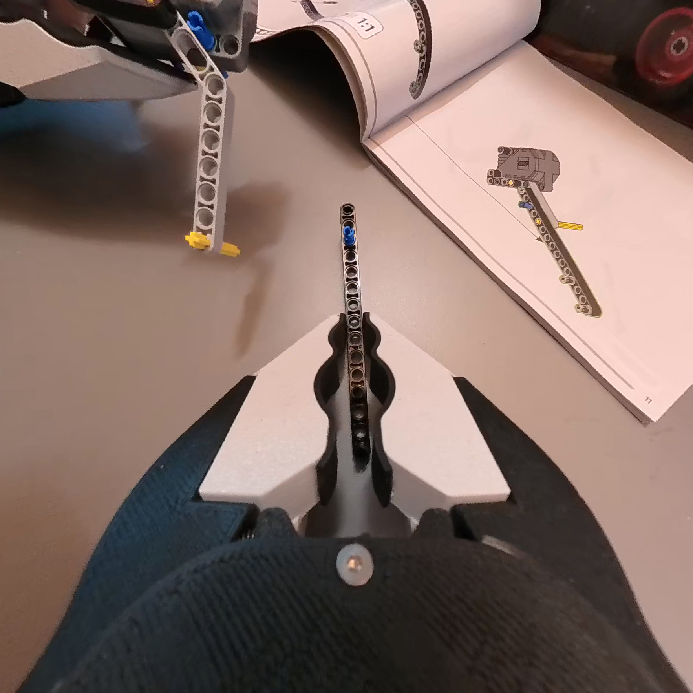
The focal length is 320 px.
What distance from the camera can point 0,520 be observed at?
0.464 feet

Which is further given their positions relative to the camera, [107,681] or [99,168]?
[99,168]

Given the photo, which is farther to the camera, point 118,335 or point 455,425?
point 118,335

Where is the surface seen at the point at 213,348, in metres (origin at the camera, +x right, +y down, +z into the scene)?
(-0.064, 0.001, 0.157)

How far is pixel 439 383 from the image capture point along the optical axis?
0.299ft

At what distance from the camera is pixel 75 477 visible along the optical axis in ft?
0.47

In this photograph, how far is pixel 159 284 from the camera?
0.551ft

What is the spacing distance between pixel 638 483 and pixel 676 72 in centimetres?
21.0

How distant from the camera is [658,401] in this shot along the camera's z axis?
134 millimetres

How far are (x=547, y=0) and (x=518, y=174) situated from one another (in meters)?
0.10

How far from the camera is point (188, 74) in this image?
0.12 m

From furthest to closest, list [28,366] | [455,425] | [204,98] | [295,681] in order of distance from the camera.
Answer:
1. [28,366]
2. [204,98]
3. [455,425]
4. [295,681]

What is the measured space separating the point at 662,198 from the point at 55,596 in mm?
337

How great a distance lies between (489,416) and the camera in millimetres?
80

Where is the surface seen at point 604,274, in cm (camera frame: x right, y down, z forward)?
(12.8, -3.6, 15.2)

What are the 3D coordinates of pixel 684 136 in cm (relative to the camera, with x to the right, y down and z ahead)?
(19.0, -11.8, 17.1)

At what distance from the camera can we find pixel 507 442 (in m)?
0.07

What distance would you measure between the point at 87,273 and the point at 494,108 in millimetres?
246

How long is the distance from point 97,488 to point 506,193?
0.24 meters

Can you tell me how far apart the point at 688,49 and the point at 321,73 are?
0.19m

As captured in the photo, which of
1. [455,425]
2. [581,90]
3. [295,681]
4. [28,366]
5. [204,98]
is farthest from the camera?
[581,90]

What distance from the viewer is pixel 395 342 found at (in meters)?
0.11

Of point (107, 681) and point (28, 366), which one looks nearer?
point (107, 681)
